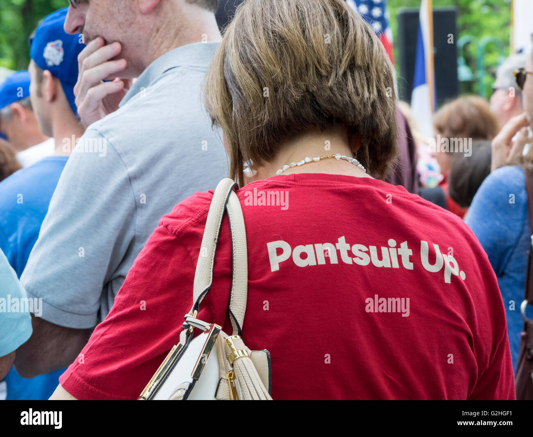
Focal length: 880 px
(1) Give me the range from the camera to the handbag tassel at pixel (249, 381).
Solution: About 114.0 centimeters.
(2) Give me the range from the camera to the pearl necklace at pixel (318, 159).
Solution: About 126.7 centimeters.
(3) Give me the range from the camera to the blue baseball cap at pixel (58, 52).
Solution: About 203.0 centimeters.
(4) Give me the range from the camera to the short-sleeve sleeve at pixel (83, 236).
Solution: About 152.7 centimeters.
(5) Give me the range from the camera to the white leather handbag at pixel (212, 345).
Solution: About 114.8 centimeters.
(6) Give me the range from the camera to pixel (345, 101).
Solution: About 127.2 centimeters.
